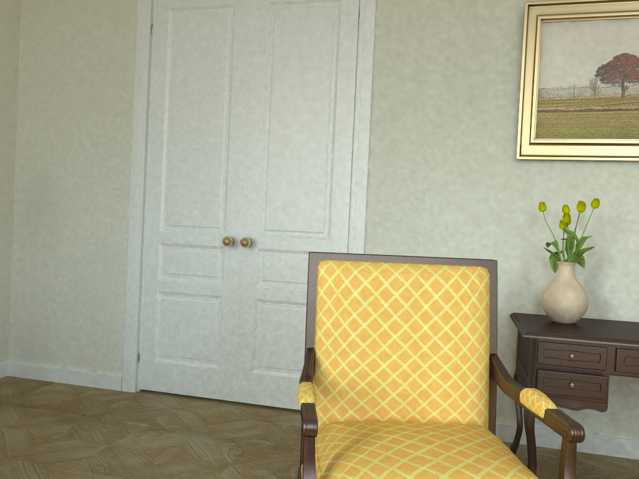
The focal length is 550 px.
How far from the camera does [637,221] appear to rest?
3008mm

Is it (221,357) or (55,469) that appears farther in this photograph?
(221,357)

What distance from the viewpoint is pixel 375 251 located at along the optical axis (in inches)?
132

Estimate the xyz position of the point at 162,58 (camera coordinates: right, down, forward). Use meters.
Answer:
(-1.05, -1.22, 3.72)

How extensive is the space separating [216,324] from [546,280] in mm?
2054

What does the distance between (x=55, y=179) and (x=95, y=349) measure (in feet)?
4.05

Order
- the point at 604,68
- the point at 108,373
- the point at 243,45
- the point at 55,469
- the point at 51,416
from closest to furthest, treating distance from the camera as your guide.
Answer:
the point at 55,469 → the point at 604,68 → the point at 51,416 → the point at 243,45 → the point at 108,373

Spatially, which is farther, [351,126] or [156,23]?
[156,23]

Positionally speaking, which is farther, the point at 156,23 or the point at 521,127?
the point at 156,23

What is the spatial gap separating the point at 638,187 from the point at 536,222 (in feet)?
1.82

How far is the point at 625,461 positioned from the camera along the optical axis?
2.96m

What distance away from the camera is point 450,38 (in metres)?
3.24

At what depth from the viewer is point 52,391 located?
3704 millimetres

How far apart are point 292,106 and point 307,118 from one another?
126 mm

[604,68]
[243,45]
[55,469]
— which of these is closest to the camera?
[55,469]

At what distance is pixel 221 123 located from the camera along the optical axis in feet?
11.9

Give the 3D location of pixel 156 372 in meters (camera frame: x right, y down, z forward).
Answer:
(-1.10, 0.90, 3.74)

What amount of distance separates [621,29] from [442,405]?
7.82 feet

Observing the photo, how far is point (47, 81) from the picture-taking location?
3.93m

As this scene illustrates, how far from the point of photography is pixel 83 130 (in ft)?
12.7

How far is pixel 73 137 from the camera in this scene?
3.88 metres

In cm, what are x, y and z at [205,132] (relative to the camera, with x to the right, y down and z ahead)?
(-75, -71, 365)

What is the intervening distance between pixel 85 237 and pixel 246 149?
1333 millimetres
